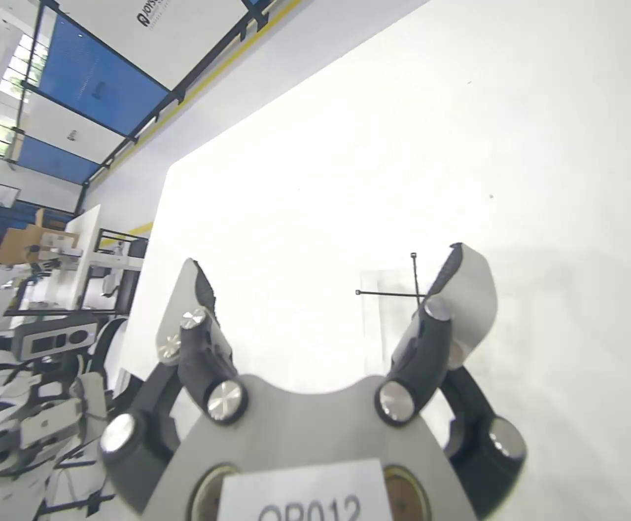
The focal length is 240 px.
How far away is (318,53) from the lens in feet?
4.654

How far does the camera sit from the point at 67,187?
3956 mm

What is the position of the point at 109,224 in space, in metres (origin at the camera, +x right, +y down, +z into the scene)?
(-2.974, -0.349, 3.085)

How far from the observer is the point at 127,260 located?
155.4 centimetres

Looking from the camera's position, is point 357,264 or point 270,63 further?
point 270,63

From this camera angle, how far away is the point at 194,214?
530 millimetres

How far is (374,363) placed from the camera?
22.8cm

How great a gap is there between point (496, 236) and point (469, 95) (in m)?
0.161

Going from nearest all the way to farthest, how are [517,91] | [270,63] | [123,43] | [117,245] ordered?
[517,91] < [270,63] < [123,43] < [117,245]

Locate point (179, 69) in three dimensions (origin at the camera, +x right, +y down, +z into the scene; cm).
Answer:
(-146.3, -187.0, 228.5)

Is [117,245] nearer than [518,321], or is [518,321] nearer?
[518,321]

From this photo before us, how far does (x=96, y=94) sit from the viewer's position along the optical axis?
8.228 ft

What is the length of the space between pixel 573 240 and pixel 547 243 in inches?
0.57

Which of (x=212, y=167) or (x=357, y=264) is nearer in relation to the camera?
(x=357, y=264)

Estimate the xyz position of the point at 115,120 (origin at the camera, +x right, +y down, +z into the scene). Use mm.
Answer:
(-2693, -1690, 2867)

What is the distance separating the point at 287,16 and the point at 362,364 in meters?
2.397

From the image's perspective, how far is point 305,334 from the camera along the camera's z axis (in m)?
0.284

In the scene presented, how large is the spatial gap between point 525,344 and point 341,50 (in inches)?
66.61

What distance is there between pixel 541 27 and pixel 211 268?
0.552 metres

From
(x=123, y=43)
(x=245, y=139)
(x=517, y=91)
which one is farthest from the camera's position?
(x=123, y=43)

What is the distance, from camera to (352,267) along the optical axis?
0.271m

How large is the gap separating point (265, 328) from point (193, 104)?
9.366 ft

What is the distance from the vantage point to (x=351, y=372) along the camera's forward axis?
0.239m
